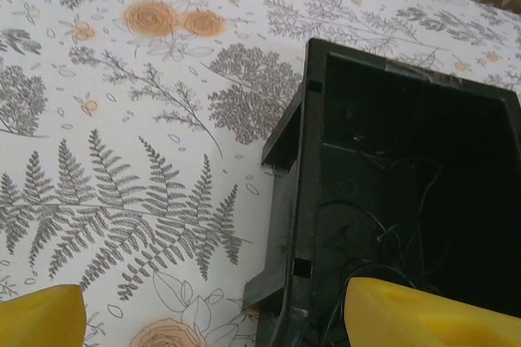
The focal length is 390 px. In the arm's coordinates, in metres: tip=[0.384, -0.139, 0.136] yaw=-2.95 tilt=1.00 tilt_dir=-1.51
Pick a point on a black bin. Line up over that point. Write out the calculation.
Black bin: pixel (302, 178)
Spot straight below the gripper: (166, 344)
Gap right in the picture ≈ 0.047 m
Gap up in the picture ≈ 0.057 m
Picture right, in the arm's axes = (cos(yaw), sin(yaw)) = (cos(-2.95), sin(-2.95)) = (-0.982, -0.190)
Picture up, in the arm's axes = (-sin(yaw), cos(yaw)) = (0.190, -0.982)
Move = gap right · picture right + gap up · picture up = 0.047 · (-0.982, -0.190) + 0.057 · (0.190, -0.982) = (-0.035, -0.065) m
Goal = tip + move = (0.384, -0.139) + (-0.035, -0.065) = (0.349, -0.204) m
Length of the move = √((-0.035)² + (-0.065)²) = 0.074 m
Lined up to begin with (within 0.02 m)? 0.074 ≥ 0.02, so no
